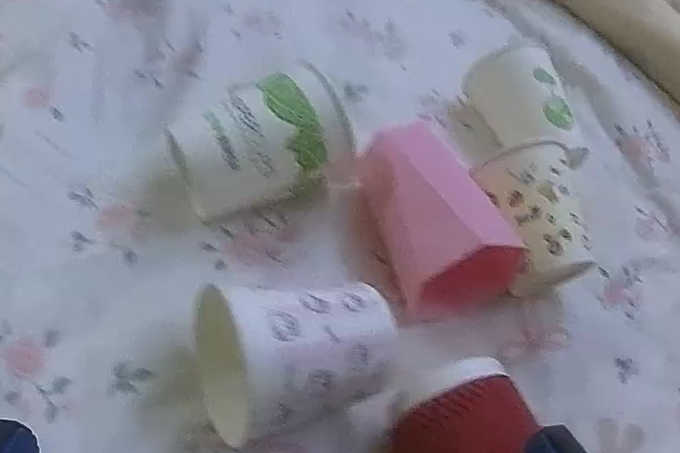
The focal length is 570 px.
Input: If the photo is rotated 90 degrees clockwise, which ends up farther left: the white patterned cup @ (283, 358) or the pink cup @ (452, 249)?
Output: The white patterned cup.
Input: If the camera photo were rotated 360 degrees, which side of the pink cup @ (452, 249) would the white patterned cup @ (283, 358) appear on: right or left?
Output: Left.
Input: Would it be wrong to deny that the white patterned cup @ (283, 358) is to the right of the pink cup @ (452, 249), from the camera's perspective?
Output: No.
